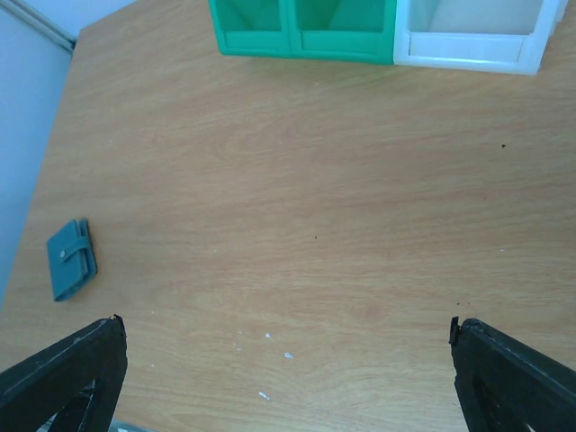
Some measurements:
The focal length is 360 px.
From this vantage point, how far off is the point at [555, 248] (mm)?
263
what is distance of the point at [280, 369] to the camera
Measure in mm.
338
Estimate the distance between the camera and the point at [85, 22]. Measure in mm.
759
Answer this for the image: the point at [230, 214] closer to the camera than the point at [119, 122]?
yep
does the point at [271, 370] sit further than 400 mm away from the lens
nope
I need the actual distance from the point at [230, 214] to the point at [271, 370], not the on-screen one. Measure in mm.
177
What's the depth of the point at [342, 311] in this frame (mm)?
326
